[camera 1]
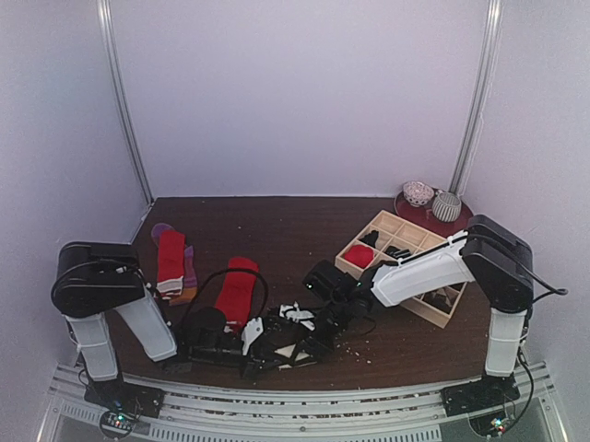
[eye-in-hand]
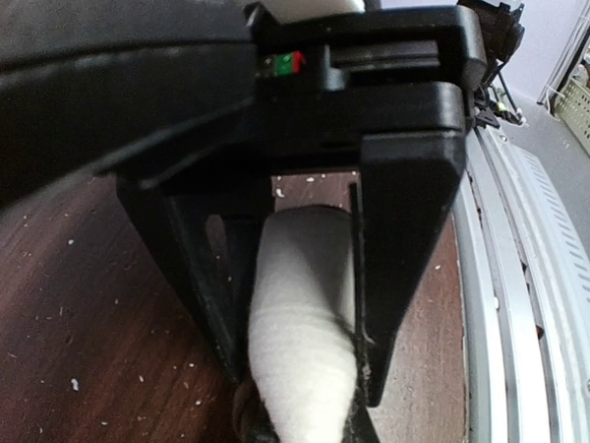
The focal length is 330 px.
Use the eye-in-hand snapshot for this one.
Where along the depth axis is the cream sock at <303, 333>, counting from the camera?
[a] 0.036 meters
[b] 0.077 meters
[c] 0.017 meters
b
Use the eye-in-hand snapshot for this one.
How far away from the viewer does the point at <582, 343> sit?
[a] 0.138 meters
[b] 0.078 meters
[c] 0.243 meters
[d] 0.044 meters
a
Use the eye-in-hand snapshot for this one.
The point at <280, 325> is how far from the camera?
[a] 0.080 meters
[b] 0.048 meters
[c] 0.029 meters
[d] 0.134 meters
a
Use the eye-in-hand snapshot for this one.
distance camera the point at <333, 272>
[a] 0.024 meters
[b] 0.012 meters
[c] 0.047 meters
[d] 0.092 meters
d
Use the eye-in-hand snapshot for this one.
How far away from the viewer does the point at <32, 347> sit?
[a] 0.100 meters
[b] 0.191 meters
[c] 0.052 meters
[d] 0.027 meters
a
